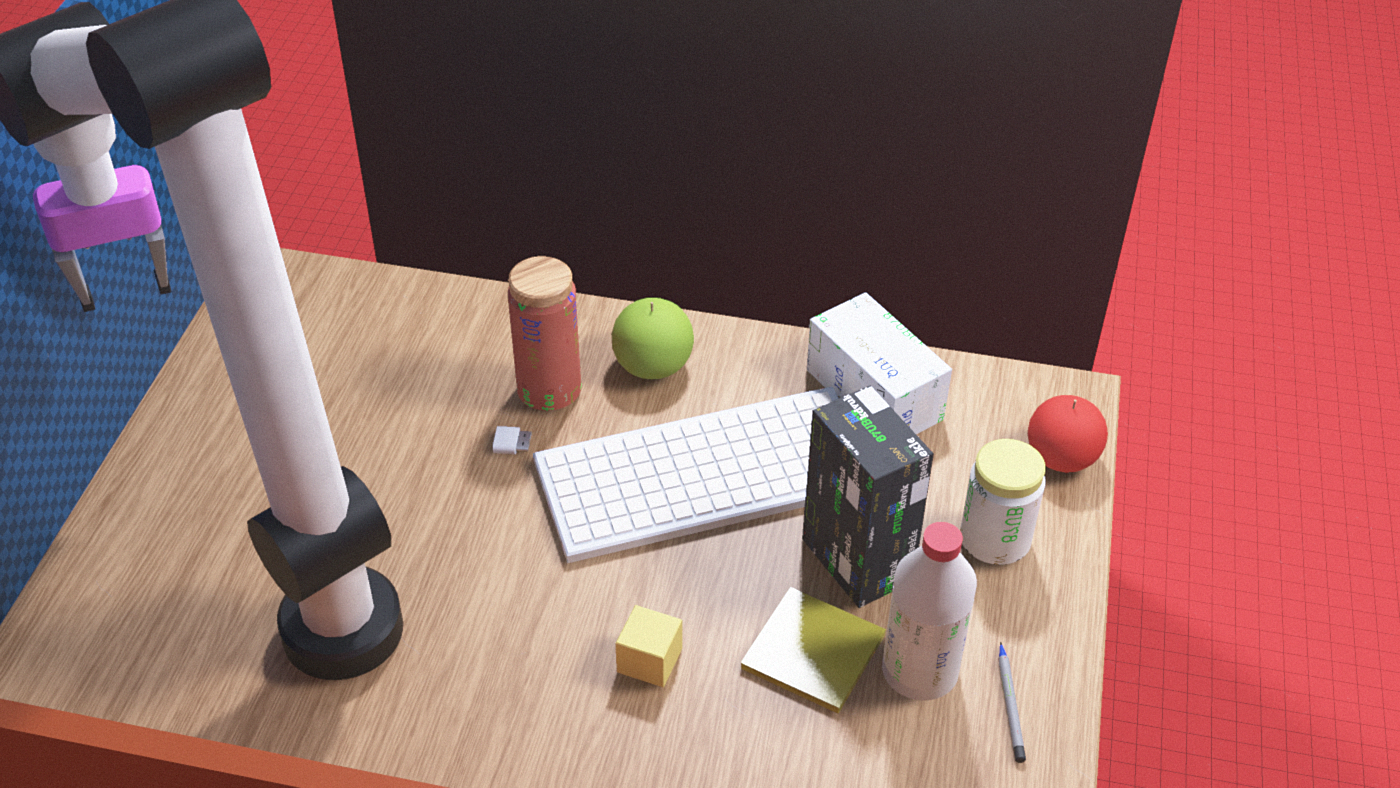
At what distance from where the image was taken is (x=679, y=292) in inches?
87.17

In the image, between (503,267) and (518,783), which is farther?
(503,267)

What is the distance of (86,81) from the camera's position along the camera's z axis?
1.117 m

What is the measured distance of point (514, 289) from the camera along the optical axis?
5.047 ft

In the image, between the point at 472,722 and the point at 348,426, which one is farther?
the point at 348,426

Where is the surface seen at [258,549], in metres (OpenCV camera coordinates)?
(-0.356, 0.125, 1.359)

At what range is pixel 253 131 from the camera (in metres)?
3.043

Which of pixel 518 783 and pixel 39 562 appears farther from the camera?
pixel 39 562

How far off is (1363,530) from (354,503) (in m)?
1.625

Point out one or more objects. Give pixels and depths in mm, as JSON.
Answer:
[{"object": "jar", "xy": [1002, 501], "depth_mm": 1446}, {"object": "keyboard", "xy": [680, 476], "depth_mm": 1561}]

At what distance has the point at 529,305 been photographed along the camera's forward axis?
1.539 meters

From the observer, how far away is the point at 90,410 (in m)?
1.550

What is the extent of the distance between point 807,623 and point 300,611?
0.432 metres

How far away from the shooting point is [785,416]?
1.613 metres

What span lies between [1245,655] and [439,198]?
1227mm

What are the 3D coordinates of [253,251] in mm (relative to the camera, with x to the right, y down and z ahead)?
(-304, -97, 1145)

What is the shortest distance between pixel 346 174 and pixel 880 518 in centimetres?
180.9

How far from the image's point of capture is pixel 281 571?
1.334 metres
